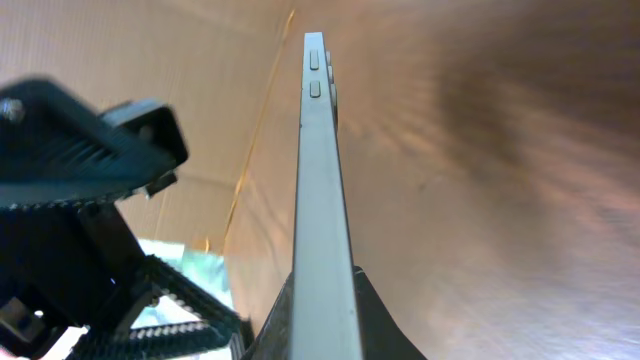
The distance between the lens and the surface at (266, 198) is 64.9cm.
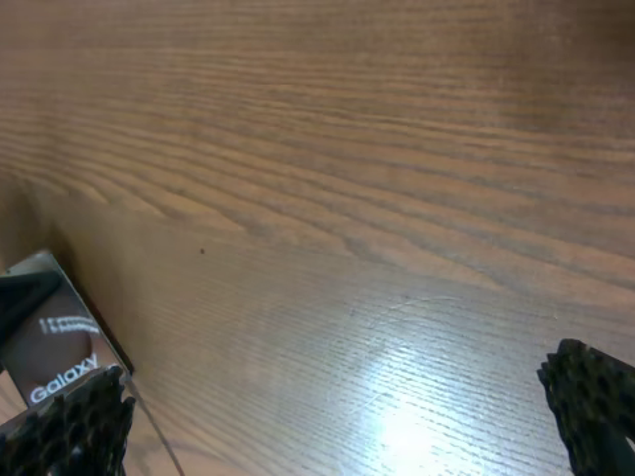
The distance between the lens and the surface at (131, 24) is 37.8cm.
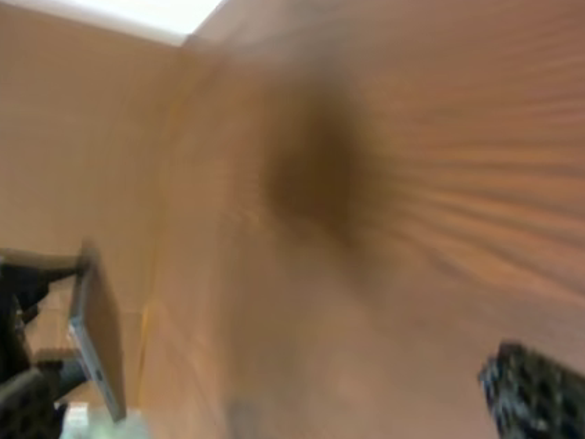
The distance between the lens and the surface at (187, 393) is 65.2cm.
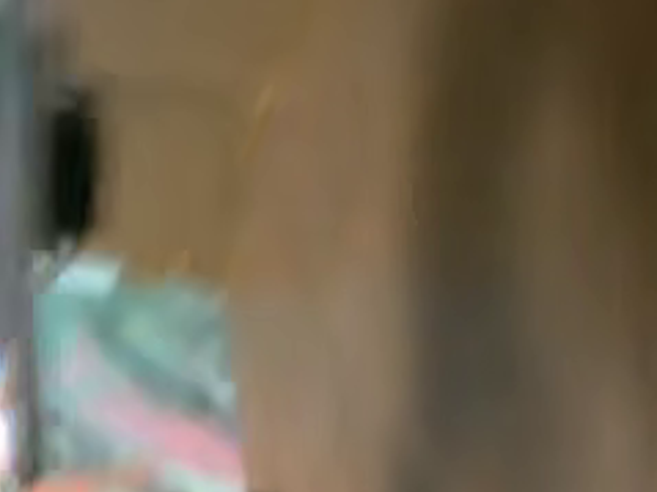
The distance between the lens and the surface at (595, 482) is 26.1cm.
